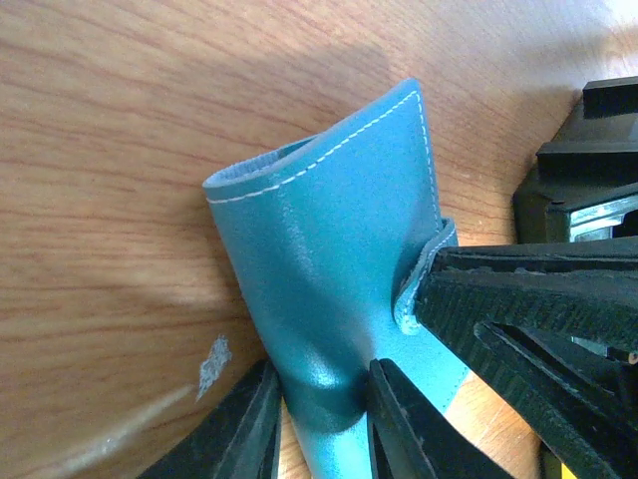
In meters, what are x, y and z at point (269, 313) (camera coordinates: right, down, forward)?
(-0.009, 0.014, 0.076)

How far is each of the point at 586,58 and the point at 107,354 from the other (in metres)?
0.332

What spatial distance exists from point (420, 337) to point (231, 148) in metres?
0.074

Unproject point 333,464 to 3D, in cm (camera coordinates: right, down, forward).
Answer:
(0.4, 5.4, 9.3)

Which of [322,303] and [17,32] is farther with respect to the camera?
[322,303]

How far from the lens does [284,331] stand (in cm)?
7.8

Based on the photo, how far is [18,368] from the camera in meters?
0.061

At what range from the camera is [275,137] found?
0.295ft

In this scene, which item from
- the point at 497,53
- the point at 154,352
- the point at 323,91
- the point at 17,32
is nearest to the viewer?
the point at 17,32

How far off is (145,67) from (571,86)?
0.276 meters

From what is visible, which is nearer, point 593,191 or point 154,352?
point 154,352

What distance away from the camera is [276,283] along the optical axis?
7.3 cm

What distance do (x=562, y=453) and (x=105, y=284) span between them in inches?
4.06

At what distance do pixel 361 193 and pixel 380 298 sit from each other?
0.027m

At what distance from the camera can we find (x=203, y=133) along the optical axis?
77mm

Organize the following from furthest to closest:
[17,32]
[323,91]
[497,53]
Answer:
[497,53], [323,91], [17,32]

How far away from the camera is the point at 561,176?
0.632ft

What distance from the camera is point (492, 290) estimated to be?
0.281ft

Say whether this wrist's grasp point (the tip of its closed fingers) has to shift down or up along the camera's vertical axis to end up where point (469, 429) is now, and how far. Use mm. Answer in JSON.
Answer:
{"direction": "down", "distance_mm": 63}

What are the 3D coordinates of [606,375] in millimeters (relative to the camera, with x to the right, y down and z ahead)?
(76, 35, 101)

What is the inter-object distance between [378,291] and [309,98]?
0.050 meters

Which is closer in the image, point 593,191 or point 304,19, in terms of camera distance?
point 304,19

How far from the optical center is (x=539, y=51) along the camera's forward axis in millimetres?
202

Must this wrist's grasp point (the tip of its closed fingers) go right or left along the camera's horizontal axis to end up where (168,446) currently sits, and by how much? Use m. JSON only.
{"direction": "left", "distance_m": 0.032}

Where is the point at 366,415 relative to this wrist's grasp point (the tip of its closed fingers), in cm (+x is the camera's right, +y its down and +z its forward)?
(1.1, 0.8, 0.1)

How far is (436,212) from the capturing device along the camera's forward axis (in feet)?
0.372

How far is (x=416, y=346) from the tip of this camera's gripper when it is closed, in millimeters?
33
